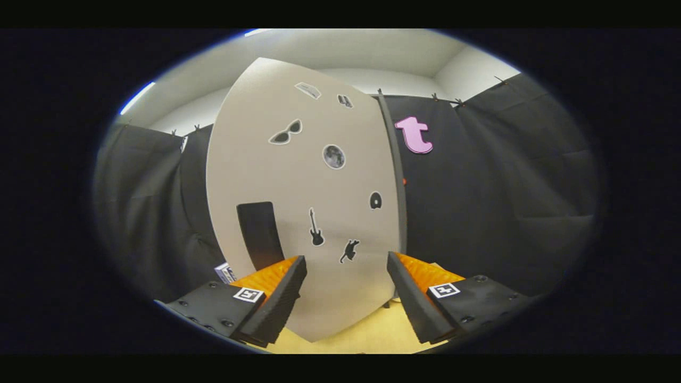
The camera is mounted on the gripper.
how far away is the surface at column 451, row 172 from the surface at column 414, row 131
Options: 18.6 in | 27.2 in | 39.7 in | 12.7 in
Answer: 12.7 in
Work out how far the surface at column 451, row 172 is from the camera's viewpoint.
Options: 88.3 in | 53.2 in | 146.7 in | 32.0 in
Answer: 32.0 in
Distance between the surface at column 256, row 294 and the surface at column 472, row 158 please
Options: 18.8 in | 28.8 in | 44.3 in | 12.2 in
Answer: 44.3 in
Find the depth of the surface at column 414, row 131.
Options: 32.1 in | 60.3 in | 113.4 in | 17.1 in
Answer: 32.1 in
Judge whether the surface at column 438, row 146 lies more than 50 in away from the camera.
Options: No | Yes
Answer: No
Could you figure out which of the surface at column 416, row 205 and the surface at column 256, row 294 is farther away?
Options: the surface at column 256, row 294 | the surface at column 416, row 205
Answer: the surface at column 416, row 205
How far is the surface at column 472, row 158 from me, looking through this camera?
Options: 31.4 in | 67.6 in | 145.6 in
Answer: 31.4 in
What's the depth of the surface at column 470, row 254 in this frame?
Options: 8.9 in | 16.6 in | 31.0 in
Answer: 31.0 in
